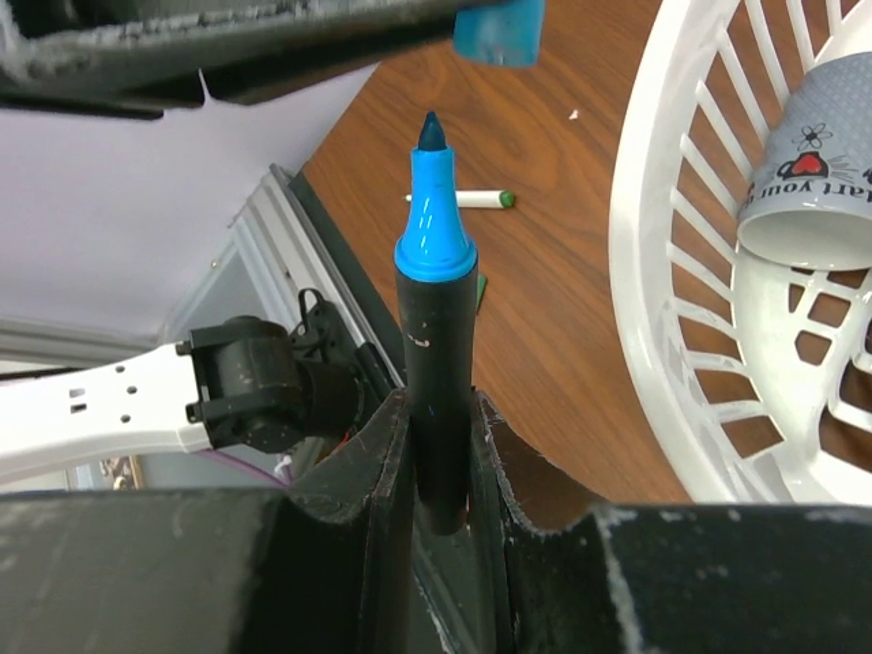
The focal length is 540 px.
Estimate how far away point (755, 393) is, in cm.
29.9
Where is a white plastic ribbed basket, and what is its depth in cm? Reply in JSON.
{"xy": [750, 360], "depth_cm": 28.2}
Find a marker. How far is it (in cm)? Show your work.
Position in the image: (433, 255)
Edge pixels: (401, 323), (473, 323)
Apparent size = 473 − 401 = 72 px
Actual size ≈ 1.4 cm
Distance = focal length × actual size / apparent size = 540 × 1.4 / 72 = 10.5 cm
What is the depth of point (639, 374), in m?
0.180
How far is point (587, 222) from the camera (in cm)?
37.5
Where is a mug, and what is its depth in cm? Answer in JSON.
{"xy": [807, 207], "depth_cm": 23.1}
